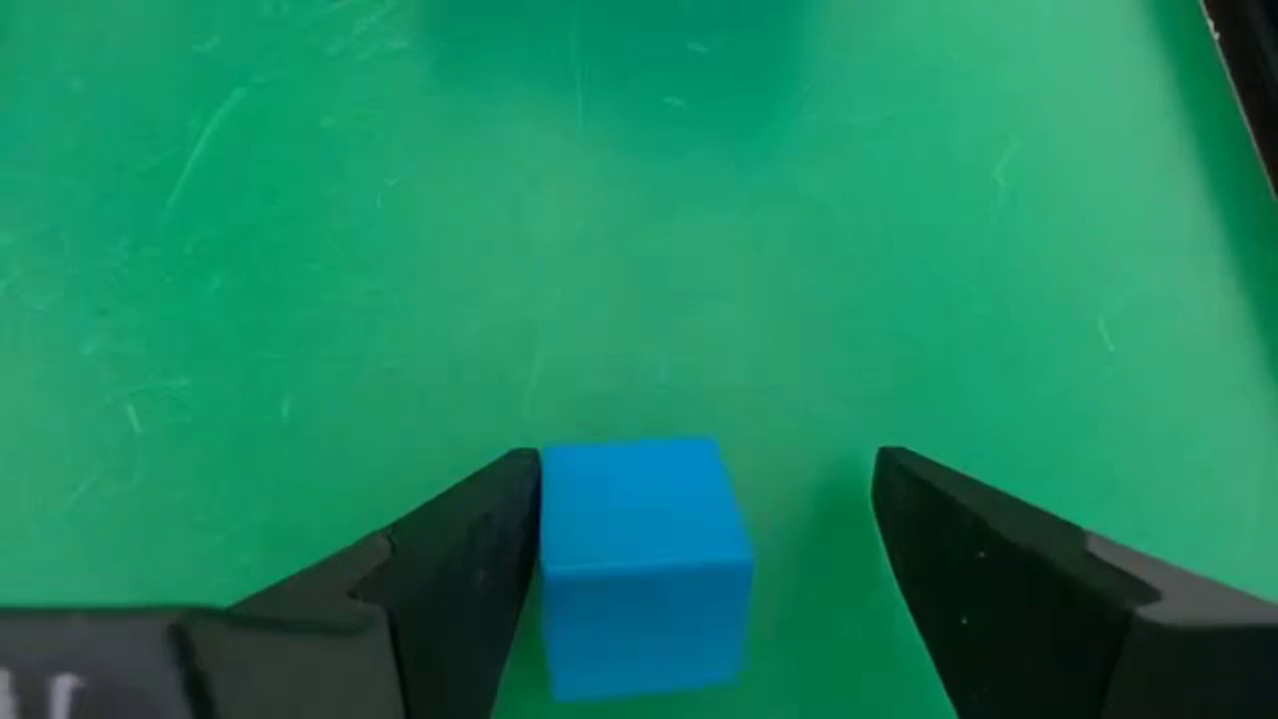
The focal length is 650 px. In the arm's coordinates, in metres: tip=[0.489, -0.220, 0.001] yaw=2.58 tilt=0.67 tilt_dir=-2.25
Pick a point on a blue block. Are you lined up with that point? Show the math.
Blue block: pixel (645, 546)
Spot straight below the gripper: (703, 473)
Error right in the picture ≈ -0.011 m
Error up in the picture ≈ -0.012 m
Picture right, in the arm's axes = (cos(yaw), sin(yaw)) = (cos(2.58), sin(2.58)) = (-0.846, 0.533)
Picture up, in the arm's axes = (-sin(yaw), cos(yaw)) = (-0.533, -0.846)
Move = error right × picture right + error up × picture up = -0.011 × (-0.846, 0.533) + (-0.012) × (-0.533, -0.846) = (0.016, 0.004) m
Target = tip + move = (0.489, -0.220) + (0.016, 0.004) = (0.505, -0.216) m
Distance to move = √(0.016² + 0.004²) = 0.016 m
Lined up (within 0.02 m)? 0.016 < 0.02, so yes
